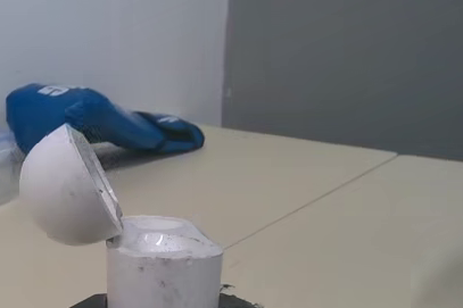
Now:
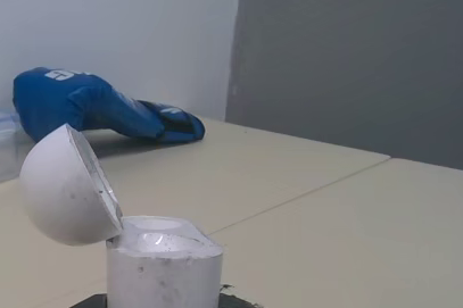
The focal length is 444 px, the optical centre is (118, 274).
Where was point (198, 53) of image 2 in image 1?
[190, 61]
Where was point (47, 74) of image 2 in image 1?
[40, 90]
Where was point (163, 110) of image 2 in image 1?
[160, 120]
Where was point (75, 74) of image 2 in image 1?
[70, 88]
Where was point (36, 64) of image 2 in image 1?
[29, 80]
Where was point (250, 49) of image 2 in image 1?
[243, 53]
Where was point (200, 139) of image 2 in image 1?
[200, 147]
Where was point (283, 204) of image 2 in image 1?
[295, 210]
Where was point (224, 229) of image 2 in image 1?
[237, 240]
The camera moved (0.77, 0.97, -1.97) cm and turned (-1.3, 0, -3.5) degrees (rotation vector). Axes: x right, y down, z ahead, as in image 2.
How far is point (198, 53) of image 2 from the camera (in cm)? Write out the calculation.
In image 1: (190, 61)
Lens distortion: small
Without the rotation = (190, 61) rotated by (1.3, 0, 3.5) degrees = (204, 53)
Shift in x = 204 - 198 = 6 px, too small to triangulate
Depth by eye ≈ 82.8 cm
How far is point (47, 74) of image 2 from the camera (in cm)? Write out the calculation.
In image 1: (40, 90)
Lens distortion: small
Without the rotation = (40, 90) rotated by (1.3, 0, 3.5) degrees = (51, 74)
Shift in x = 51 - 47 = 4 px, too small to triangulate
Depth by eye ≈ 53.9 cm
